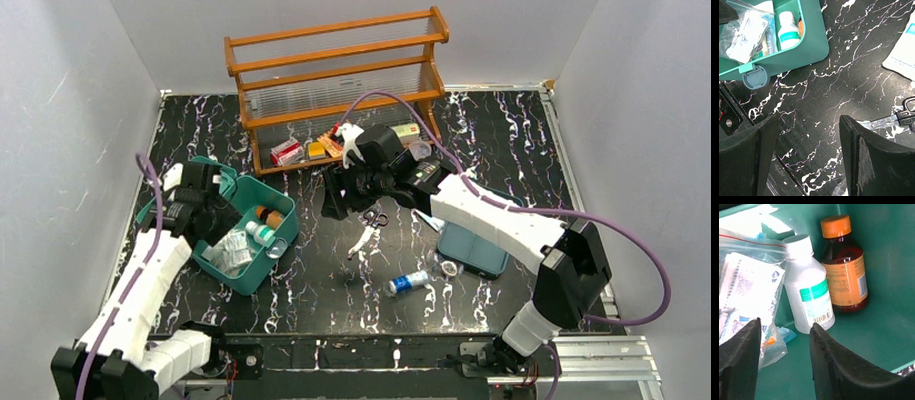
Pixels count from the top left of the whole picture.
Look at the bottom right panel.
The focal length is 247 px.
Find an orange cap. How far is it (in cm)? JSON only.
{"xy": [836, 226], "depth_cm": 23.7}
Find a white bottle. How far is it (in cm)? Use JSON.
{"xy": [806, 287], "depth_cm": 23.7}
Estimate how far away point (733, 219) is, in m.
0.21
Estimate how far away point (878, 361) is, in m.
0.21
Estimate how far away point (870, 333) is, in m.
0.24
